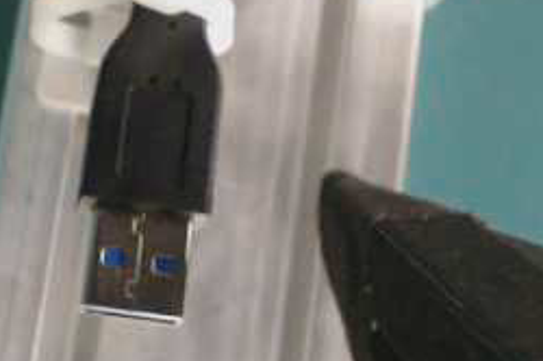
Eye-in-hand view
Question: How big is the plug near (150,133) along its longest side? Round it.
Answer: roughly 3cm

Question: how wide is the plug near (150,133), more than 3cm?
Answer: no

